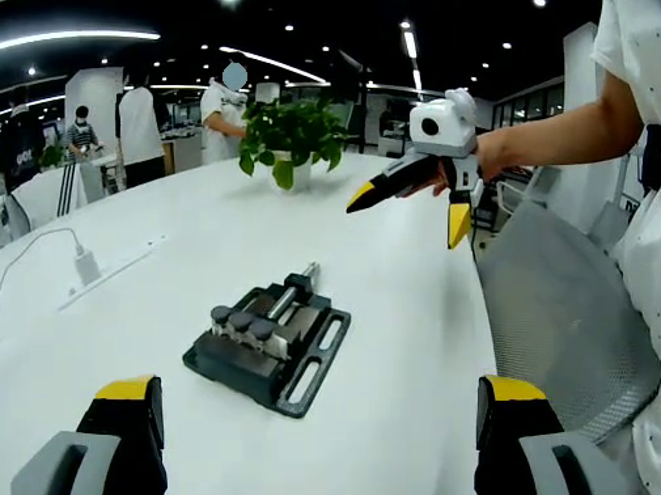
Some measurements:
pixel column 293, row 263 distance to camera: 44.1 cm
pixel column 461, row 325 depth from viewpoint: 32.5 cm
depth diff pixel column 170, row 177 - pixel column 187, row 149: -344.2 cm
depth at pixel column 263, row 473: 15.0 cm
